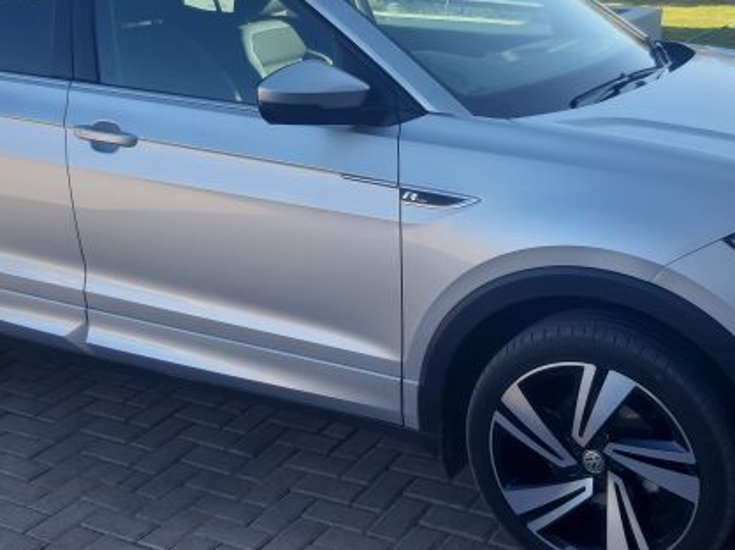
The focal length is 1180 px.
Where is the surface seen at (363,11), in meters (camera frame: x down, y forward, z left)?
(-0.82, 3.62, 0.01)

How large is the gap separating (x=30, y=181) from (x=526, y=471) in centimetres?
195

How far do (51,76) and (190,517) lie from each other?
5.15ft

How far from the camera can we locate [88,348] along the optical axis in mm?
4146

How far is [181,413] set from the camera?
4.60 metres

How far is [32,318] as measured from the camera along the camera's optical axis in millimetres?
4255

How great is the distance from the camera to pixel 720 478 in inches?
120

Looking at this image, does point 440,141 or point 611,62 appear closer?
point 440,141

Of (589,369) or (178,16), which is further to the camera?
(178,16)

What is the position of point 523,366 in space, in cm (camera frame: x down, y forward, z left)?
(25, 322, -43)

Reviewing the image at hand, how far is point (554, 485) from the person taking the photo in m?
3.31

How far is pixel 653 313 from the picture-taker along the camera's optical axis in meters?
3.00

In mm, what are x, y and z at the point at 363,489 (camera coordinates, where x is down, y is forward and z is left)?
(718, 3991, 14)

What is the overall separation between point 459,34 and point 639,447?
148 centimetres

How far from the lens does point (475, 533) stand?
3697 millimetres

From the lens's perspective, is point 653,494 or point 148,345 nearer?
point 653,494

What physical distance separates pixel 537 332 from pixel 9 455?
2163mm

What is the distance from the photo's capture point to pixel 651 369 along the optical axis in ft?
9.95

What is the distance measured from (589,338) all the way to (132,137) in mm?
1616

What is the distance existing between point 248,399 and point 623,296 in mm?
1398

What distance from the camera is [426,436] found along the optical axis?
3.52 meters
